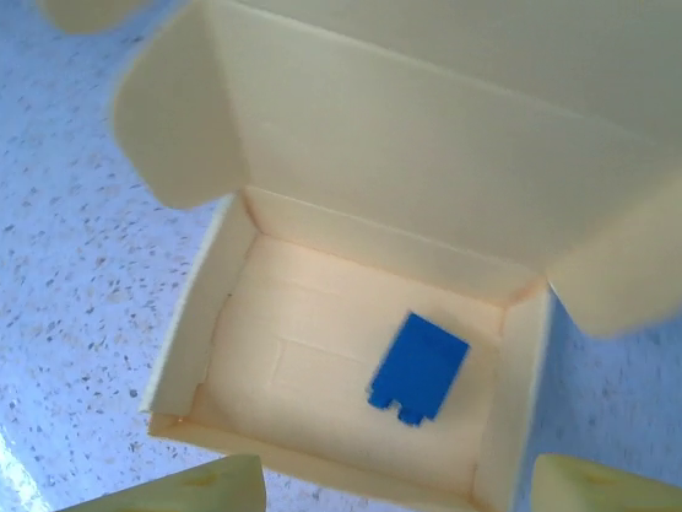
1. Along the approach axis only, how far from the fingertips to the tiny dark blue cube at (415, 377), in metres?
I'd say 0.104 metres.
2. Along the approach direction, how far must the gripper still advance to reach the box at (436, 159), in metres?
0.096 metres from the fingertips.
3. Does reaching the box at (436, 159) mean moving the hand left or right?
Right, no doubt.
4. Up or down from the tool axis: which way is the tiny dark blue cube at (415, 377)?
Shift down.
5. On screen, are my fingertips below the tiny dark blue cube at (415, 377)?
Yes.
